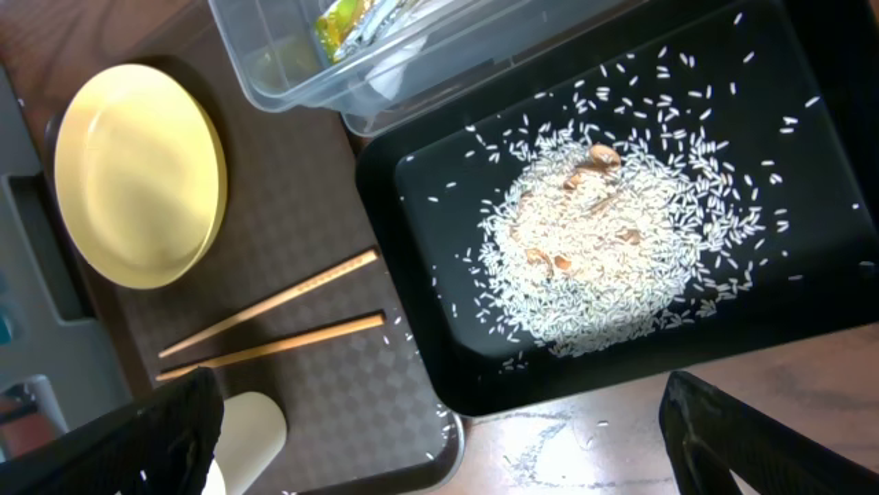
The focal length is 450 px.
### With respect to the gripper, is the thin wooden chopstick at 364,259 located on the left or on the right?
That's left.

### I need to point straight at the black tray at 811,40. How much left/right, how much up/down?
Adjust 0.198m to the right and 0.072m up.

### how far in front of the tool tip is the black tray at 811,40, along the approach
0.188m along the approach axis.

### If we only count the gripper's forward direction, how far is the thin wooden chopstick at 364,259 from the fingertips?
Estimated 0.223m.

